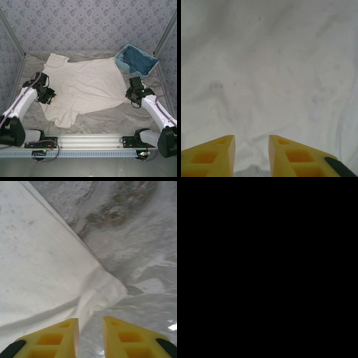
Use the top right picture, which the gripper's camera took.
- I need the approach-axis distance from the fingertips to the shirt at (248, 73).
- 96 millimeters
